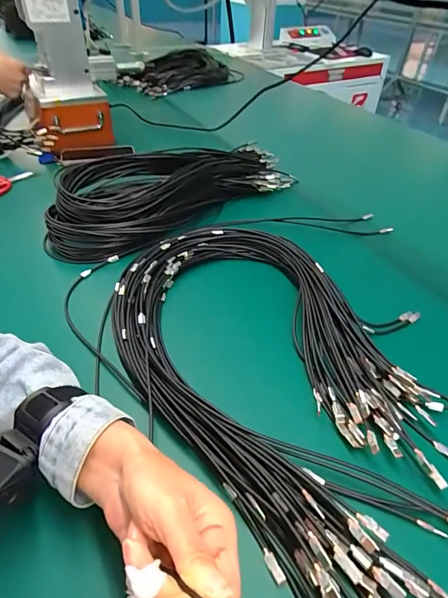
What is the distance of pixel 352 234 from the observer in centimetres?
68.9

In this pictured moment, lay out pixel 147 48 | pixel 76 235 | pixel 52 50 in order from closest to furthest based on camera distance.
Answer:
pixel 76 235
pixel 52 50
pixel 147 48

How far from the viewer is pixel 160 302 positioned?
521 mm

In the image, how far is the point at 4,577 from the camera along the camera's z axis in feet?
0.956

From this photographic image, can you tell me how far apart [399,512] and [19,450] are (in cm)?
32.1

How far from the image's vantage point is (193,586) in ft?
0.610

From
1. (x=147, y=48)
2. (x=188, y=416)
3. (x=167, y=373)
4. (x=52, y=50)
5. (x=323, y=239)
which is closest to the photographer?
(x=188, y=416)

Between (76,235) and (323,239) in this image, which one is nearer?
(76,235)

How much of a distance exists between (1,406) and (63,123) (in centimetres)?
79.1

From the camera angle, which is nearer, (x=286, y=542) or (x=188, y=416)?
(x=286, y=542)

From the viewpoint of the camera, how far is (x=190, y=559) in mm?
197

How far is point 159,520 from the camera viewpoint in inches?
8.26

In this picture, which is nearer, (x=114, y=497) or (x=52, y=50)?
(x=114, y=497)

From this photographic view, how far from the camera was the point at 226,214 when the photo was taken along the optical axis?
70.4 cm

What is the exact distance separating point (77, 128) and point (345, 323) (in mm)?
786

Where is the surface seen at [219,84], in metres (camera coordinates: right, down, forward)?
(-0.020, -0.860, 1.503)

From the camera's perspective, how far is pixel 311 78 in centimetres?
201.2

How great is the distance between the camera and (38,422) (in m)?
0.291

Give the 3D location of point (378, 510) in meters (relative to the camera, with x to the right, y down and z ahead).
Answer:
(0.136, 0.186, 0.330)

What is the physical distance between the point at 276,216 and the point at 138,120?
0.653 meters

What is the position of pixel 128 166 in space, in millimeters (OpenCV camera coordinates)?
(-188, -260, 736)

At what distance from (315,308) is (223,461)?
23.5cm

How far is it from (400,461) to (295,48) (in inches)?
96.77
